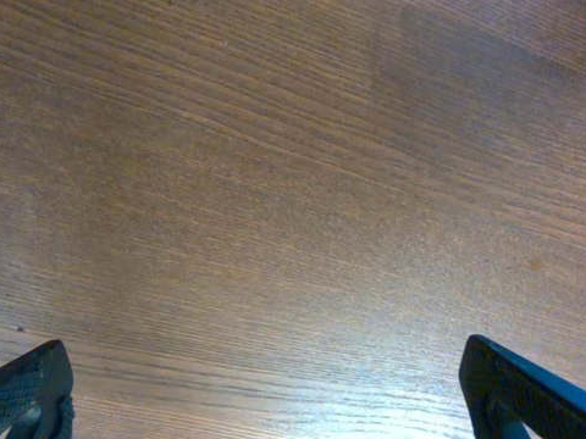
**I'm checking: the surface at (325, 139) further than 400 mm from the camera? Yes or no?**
no

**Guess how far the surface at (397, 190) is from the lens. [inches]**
9.9 in

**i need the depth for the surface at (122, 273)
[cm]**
22.8 cm

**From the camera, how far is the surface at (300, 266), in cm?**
24.8 cm

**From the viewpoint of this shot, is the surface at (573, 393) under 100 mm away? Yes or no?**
yes

